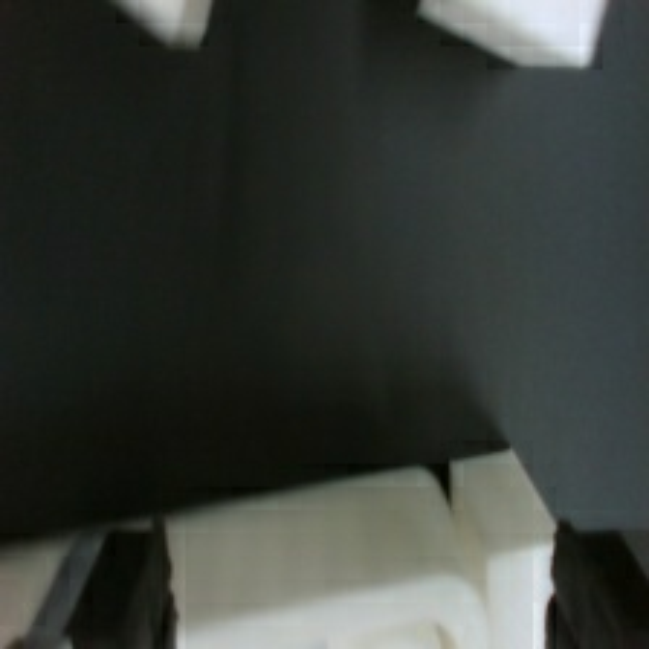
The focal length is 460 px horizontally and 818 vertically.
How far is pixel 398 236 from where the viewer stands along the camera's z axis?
0.434 feet

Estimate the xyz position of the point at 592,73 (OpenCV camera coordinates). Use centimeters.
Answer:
(7.4, -3.9, 13.0)

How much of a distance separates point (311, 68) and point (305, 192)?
1.9 centimetres

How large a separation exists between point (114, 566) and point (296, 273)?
0.070 m

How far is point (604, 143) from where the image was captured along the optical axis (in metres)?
0.133

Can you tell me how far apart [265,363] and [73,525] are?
0.208 feet

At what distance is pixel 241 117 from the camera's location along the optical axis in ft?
0.403

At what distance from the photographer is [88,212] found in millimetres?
123

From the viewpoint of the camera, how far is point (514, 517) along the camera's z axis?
5.00 inches

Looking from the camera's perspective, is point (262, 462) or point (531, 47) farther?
point (262, 462)

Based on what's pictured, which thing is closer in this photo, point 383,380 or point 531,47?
point 531,47

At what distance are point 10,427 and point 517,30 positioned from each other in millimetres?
145

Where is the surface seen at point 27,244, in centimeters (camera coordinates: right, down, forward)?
(-8.1, -1.1, 12.3)

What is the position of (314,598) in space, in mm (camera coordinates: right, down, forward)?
(-4, 40, 116)

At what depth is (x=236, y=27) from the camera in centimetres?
11.9

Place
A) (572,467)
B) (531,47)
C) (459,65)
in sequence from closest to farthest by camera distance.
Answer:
(531,47), (459,65), (572,467)

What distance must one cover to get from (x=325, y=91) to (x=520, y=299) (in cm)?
6.8

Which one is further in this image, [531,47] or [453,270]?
[453,270]

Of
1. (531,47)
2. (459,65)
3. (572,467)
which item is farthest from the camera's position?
(572,467)

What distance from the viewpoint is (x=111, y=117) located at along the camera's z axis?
4.72 inches

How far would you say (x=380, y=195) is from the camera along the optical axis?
0.426 ft

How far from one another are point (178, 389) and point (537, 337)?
10.9 cm

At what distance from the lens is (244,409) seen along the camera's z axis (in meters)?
0.136
